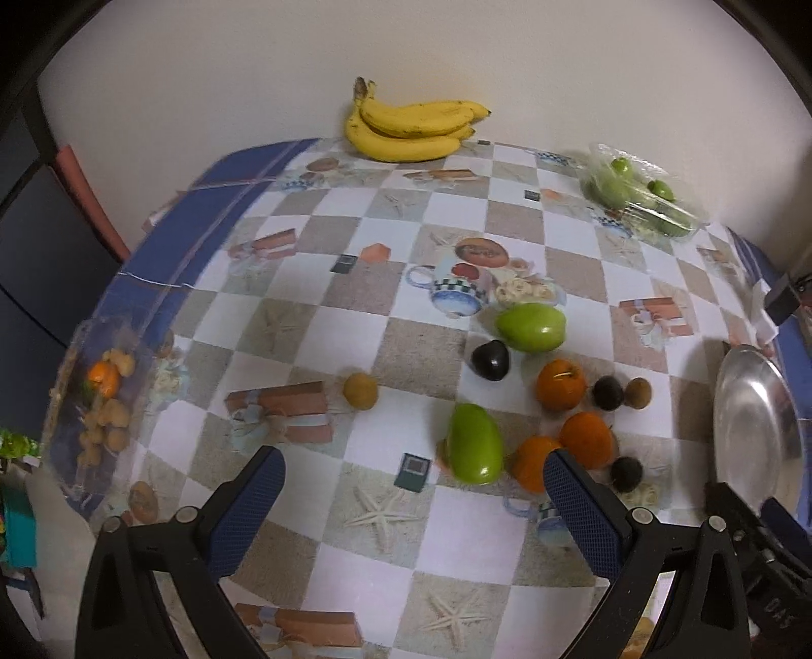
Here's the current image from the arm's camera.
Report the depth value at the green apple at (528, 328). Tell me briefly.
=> The estimated depth of the green apple at (528, 328) from the camera is 8 inches.
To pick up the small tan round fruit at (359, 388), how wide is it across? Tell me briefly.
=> Width-wise, the small tan round fruit at (359, 388) comes in at 1 inch.
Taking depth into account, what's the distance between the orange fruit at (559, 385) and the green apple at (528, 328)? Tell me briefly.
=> Straight-line distance, the orange fruit at (559, 385) to the green apple at (528, 328): 2 inches.
